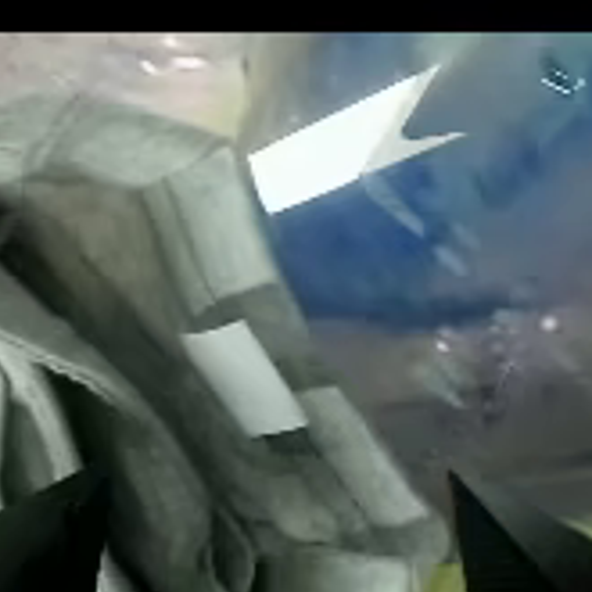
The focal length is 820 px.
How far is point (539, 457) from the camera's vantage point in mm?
218

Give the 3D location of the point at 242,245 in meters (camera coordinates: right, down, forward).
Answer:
(-0.014, -0.013, 0.222)

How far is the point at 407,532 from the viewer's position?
25.5 centimetres

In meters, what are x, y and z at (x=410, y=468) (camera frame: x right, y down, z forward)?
(0.034, 0.050, 0.239)

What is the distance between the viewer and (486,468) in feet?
0.746

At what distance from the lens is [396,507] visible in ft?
0.823

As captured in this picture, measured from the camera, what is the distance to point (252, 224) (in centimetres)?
21.7

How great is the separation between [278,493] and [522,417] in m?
0.092

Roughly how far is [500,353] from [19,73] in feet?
0.474

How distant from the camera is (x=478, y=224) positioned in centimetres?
19.0

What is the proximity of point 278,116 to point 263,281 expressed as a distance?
0.156 feet

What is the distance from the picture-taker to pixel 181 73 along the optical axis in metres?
0.201

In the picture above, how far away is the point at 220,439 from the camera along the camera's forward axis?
266mm

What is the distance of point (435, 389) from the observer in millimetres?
220

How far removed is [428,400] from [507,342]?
30mm

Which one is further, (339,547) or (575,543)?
(339,547)

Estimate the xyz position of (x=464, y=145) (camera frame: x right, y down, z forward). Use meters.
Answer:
(0.036, -0.032, 0.181)

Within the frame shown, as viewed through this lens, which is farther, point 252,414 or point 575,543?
point 252,414

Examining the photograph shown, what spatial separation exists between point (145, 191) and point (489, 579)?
5.36 inches

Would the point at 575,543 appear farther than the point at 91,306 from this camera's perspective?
No
